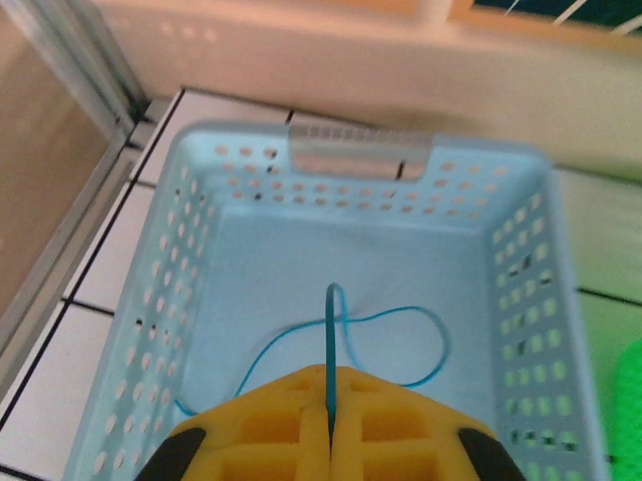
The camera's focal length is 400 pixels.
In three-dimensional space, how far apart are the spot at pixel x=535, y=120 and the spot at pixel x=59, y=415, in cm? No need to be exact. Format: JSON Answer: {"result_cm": 36}
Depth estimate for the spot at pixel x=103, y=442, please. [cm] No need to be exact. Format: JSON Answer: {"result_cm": 17}
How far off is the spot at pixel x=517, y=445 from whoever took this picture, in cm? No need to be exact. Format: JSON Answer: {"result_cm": 21}
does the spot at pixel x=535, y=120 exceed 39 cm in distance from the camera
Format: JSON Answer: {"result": false}
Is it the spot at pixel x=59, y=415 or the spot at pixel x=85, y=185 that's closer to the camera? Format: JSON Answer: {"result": "spot at pixel x=59, y=415"}
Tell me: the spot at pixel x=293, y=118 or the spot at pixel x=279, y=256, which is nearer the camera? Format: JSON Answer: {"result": "spot at pixel x=279, y=256"}
